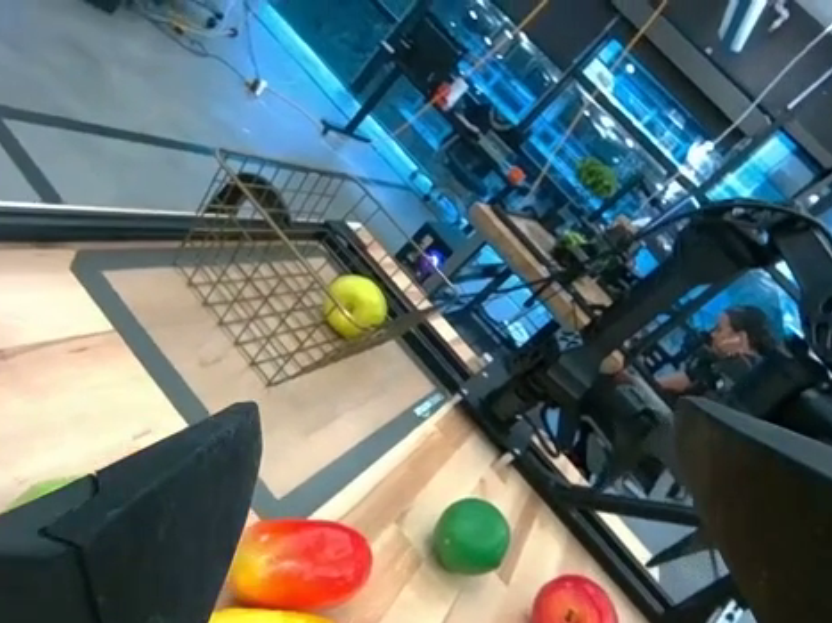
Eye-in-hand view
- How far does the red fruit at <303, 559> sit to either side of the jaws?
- left 0.080m
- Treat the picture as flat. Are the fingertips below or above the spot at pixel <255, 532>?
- above
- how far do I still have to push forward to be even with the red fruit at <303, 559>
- roughly 0.194m
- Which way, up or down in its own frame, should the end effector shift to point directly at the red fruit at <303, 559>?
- down
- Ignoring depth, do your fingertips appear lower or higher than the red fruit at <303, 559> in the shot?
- higher
